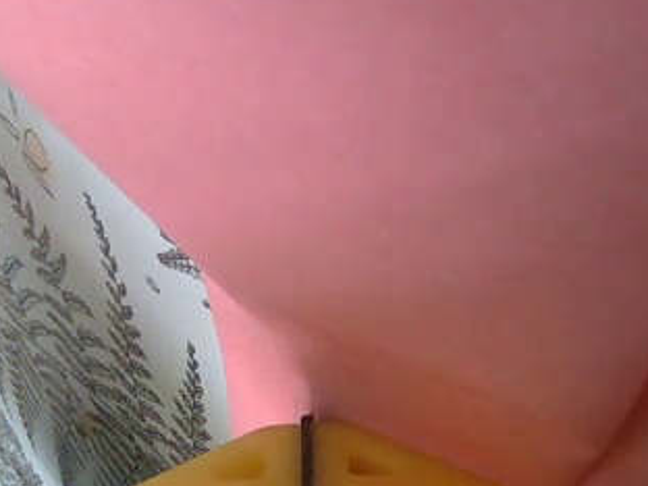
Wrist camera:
### Compared with the surface at (248, 289), is the surface at (426, 61) farther from the camera? Yes or no?
no

### Compared with the surface at (127, 136), is the surface at (63, 341) farther from the camera? Yes or no?
yes

### Compared with the surface at (497, 241), is the surface at (146, 439) farther from the camera? Yes or no?
yes

### Tell me the distance from the camera to the surface at (474, 420).
Somewhere near 7.5 cm.

